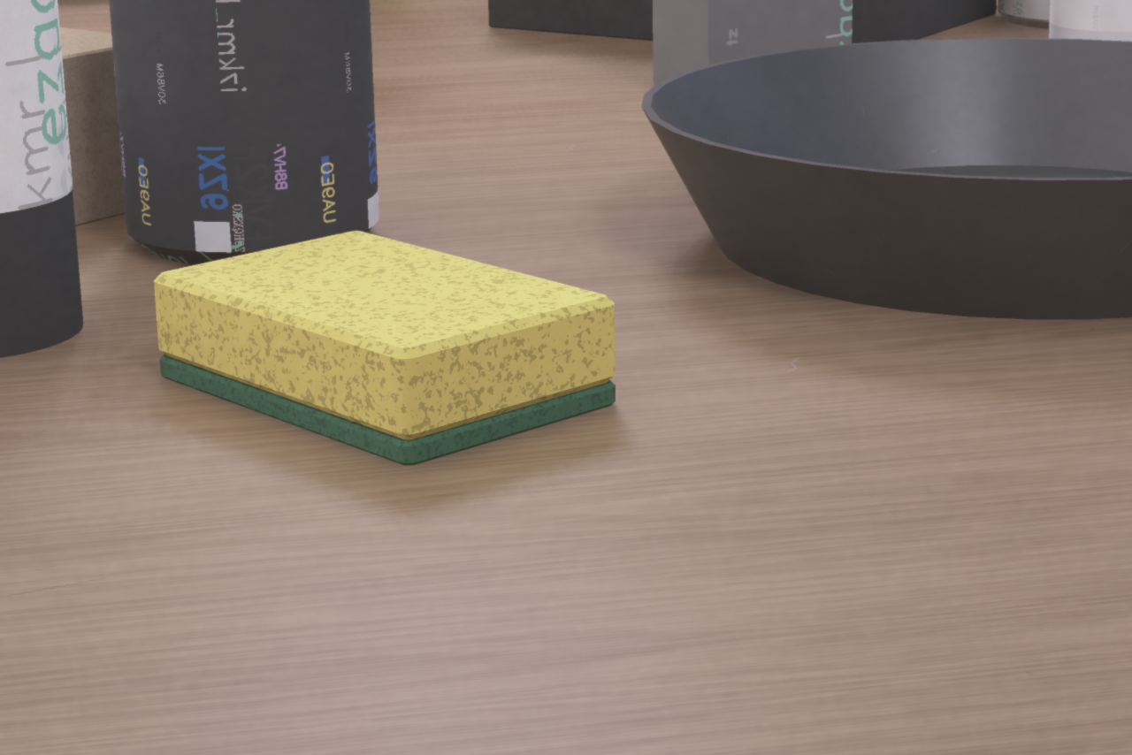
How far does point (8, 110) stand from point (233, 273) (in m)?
0.08

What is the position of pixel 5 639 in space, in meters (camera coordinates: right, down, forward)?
(-0.109, 0.051, 0.465)

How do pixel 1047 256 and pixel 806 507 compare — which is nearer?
pixel 806 507

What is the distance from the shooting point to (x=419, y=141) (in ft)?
3.05

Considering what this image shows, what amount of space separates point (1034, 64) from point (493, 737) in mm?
502

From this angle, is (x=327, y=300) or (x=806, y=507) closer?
(x=806, y=507)

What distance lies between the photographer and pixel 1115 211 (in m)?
0.64

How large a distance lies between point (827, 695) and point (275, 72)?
1.162 ft

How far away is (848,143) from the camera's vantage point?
839 mm

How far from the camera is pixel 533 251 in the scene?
0.76m

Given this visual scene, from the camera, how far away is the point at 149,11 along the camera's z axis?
723mm

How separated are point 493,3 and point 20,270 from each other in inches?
22.95

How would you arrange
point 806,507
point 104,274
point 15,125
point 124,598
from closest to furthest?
point 124,598 < point 806,507 < point 15,125 < point 104,274

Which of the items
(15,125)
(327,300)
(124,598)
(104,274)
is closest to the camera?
(124,598)

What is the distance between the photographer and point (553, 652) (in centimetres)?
45.3

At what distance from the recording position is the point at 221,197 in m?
0.73

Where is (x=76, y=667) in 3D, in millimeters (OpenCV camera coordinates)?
(-92, 55, 451)

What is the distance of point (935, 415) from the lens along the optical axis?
587 mm

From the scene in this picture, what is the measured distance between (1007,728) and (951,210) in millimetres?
254

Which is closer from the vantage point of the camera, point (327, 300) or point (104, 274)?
point (327, 300)

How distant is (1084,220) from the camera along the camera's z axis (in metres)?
0.64

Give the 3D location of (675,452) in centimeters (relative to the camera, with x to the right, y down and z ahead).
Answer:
(2.6, 1.8, 56.5)

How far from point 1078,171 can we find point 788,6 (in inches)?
8.49
